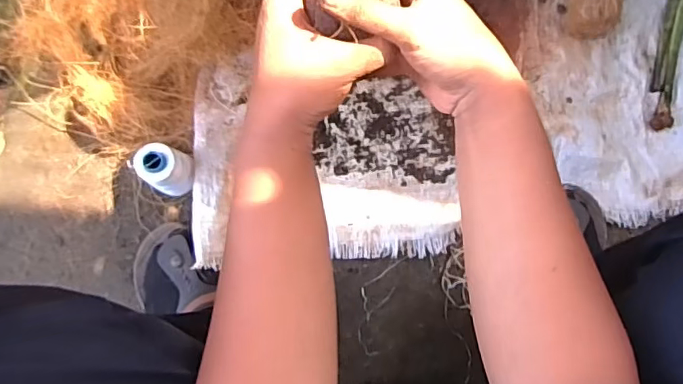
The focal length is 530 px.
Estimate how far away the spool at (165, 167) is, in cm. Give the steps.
Edges: (130, 165), (193, 165)
Physical size ≈ 8.2 cm
Apparent size = 193 - 130 = 63 px
Depth = focal length × physical size / apparent size = 530 × 8.2 / 63 = 69.0 cm
